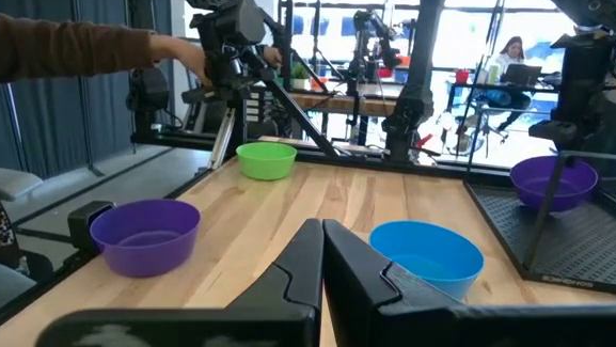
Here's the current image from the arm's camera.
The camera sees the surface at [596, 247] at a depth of 0.485 m.
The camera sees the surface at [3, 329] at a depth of 0.288 m.
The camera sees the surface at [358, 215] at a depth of 0.546 m.
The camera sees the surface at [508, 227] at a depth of 0.525 m.
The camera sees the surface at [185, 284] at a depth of 0.361 m.
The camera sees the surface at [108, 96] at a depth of 3.070 m.
